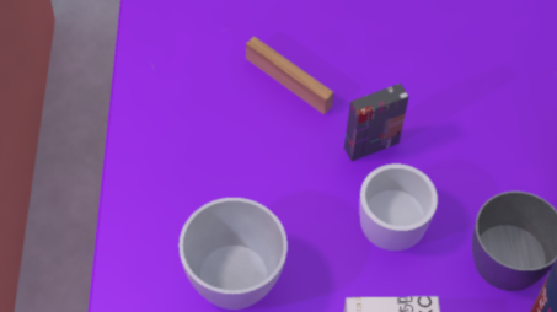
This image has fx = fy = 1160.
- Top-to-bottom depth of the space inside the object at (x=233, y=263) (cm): 4.3
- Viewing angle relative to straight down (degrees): 32
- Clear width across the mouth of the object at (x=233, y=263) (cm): 6.1
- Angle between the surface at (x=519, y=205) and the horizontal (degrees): 85
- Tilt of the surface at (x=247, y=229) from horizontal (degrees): 75
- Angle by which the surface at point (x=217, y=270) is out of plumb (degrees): 90
